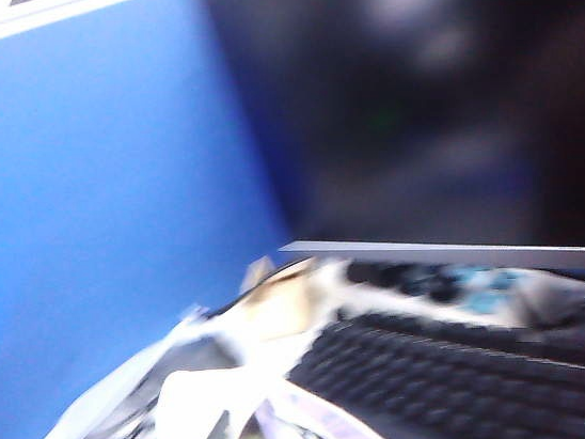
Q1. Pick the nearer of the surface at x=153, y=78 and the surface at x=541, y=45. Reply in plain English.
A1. Closer: the surface at x=541, y=45

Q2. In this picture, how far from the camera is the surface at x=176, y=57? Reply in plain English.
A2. Close to 619 millimetres.

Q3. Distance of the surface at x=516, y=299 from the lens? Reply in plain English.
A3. 461 millimetres.

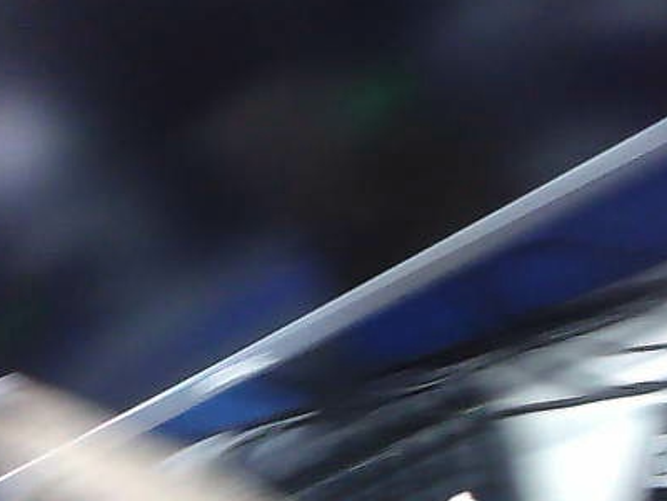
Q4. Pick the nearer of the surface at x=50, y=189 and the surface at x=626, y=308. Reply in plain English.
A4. Closer: the surface at x=50, y=189

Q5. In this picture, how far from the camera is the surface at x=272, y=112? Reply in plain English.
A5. Close to 376 millimetres.

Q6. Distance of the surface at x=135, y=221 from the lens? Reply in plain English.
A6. 408 millimetres.

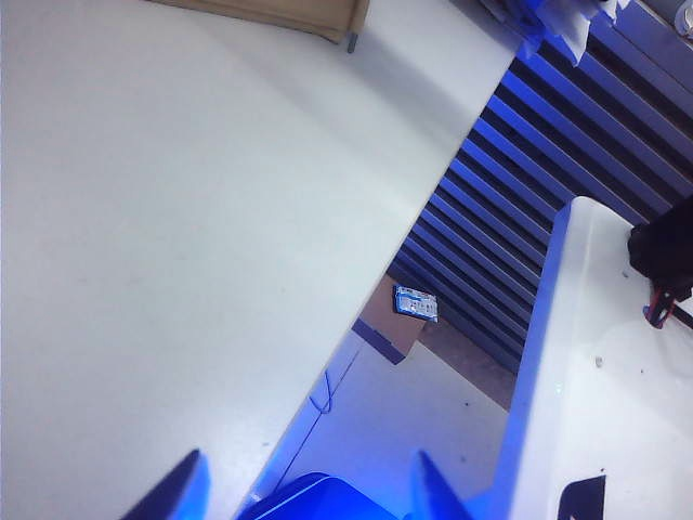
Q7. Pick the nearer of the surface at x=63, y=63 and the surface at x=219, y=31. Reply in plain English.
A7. Closer: the surface at x=63, y=63

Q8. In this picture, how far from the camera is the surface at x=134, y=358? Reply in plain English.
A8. Close to 197 millimetres.

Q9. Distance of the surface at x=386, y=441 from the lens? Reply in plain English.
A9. 1051 millimetres.

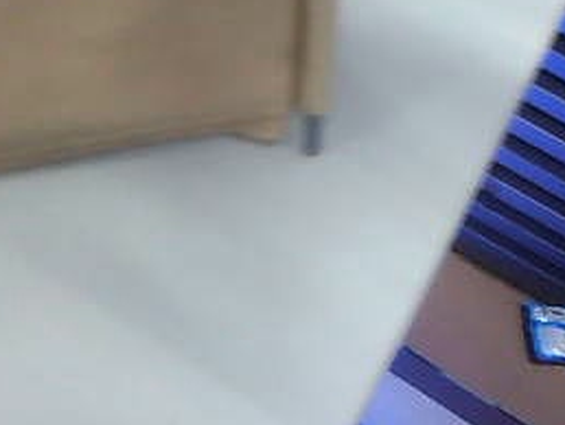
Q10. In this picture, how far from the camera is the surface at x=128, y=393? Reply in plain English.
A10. Close to 244 millimetres.

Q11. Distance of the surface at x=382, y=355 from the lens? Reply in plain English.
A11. 265 millimetres.

